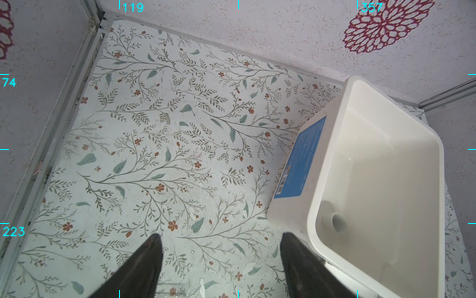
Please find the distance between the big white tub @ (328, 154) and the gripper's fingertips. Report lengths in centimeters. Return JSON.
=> {"answer_cm": 23.8}
